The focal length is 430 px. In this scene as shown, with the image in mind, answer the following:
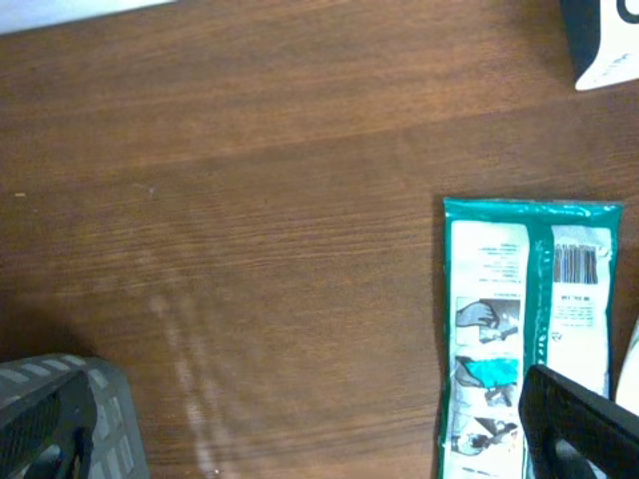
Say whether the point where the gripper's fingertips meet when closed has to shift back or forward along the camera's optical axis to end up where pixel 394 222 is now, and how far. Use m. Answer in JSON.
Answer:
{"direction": "forward", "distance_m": 0.280}

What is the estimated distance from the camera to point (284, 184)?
380 millimetres

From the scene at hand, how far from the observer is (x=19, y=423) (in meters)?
0.07

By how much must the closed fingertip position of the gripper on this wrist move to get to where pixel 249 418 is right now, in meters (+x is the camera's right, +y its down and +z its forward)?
(-0.058, 0.121, 0.278)

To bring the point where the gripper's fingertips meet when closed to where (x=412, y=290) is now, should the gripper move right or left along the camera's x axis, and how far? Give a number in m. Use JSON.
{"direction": "right", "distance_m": 0.082}

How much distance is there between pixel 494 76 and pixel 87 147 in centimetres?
36.9

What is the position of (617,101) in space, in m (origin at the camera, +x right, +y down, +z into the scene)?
(0.254, -0.118, 0.371)

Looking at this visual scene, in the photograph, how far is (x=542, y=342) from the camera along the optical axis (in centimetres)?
34.9

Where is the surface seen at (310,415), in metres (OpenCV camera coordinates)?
(-0.008, 0.152, 0.371)

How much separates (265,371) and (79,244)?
0.671ft

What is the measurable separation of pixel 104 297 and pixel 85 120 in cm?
16.3

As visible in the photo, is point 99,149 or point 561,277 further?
point 99,149

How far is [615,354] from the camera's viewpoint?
360mm

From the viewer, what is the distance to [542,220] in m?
0.35

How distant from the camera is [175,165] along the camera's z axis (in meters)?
0.39

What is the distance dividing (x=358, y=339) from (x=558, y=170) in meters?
0.22

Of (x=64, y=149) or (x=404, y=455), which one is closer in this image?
(x=404, y=455)

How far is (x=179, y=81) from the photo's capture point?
0.39 m

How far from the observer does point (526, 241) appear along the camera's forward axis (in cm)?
35.0

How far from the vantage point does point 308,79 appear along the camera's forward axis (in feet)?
1.26

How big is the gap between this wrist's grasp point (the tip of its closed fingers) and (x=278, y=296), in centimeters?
28.3

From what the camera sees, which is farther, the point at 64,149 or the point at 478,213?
the point at 64,149

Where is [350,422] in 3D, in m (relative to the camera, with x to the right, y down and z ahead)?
(0.026, 0.156, 0.369)

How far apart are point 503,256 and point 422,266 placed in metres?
0.07

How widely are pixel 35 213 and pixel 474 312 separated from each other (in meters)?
0.40
